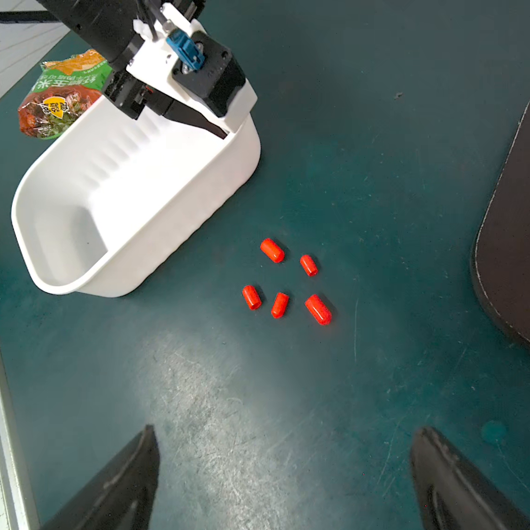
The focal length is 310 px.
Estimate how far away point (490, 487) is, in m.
0.07
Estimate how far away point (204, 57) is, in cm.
19.9
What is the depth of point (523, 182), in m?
0.23
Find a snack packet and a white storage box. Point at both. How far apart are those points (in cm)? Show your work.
Snack packet: at (64, 91), depth ≈ 38.8 cm
White storage box: at (127, 184), depth ≈ 38.2 cm
Offset across the image ≈ 13.6 cm
Depth offset = 38.8 - 38.2 = 0.6 cm
Straight-line distance = √(offset across the image² + depth offset²) = √(13.6² + 0.6²) = 13.6 cm
